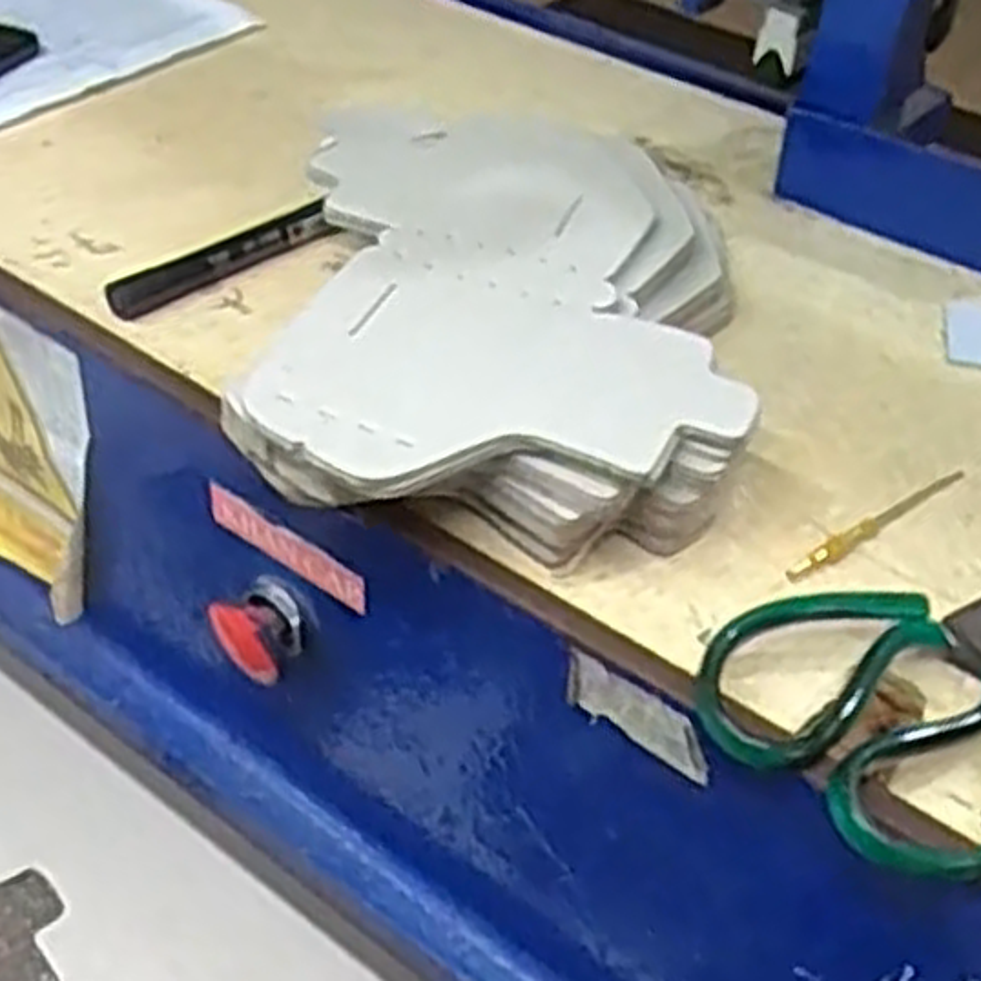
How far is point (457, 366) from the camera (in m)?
0.49
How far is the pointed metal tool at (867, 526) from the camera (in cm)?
47.5
